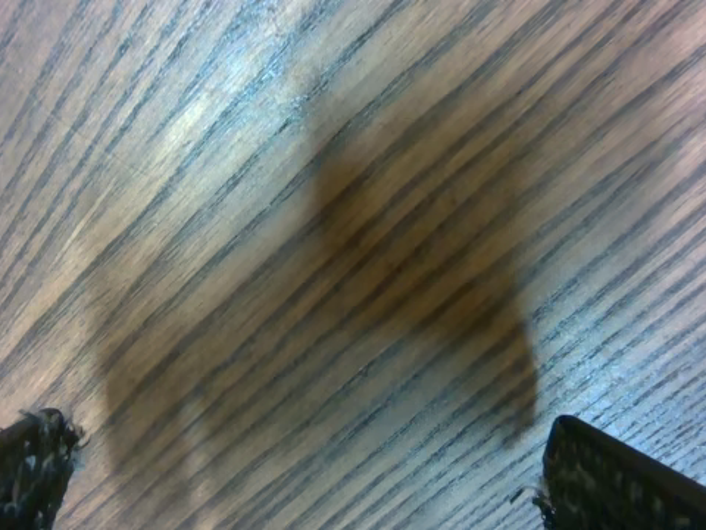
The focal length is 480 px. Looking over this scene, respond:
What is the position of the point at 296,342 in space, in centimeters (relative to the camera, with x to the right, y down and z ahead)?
(-1.3, 1.7, 10.4)

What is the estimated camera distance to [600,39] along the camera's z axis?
86 millimetres

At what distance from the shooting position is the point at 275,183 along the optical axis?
94mm

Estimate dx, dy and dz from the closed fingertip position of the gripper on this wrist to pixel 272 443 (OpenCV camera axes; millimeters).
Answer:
(-11, 8, 16)

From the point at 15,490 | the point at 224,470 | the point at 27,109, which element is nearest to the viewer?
the point at 15,490

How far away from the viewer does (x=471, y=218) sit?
95 mm

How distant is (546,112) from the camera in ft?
0.29

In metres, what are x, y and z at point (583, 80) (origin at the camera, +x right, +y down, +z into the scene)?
(0.041, -0.033, 0.088)

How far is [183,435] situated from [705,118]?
12.5 centimetres

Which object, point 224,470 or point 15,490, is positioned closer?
point 15,490

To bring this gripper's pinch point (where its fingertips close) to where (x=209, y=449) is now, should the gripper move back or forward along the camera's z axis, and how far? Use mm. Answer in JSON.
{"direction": "forward", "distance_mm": 18}

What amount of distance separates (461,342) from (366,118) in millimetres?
50

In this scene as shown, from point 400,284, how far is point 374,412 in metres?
0.03

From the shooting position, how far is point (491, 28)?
8.6 centimetres

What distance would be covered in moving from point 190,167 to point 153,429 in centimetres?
6.4

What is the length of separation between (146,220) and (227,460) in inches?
2.36

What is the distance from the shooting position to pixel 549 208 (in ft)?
0.31

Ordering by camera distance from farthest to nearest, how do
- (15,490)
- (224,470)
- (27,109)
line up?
(224,470) → (27,109) → (15,490)

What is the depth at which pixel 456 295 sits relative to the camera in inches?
3.92

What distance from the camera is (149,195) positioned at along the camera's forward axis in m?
0.10

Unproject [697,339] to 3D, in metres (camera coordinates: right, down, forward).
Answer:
(0.069, 0.015, 0.101)

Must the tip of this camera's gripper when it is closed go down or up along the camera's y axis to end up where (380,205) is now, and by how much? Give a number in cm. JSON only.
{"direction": "up", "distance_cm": 4.6}

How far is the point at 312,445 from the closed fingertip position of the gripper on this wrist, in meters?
0.02

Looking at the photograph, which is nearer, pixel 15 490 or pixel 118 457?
pixel 15 490

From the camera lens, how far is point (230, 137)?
92 millimetres
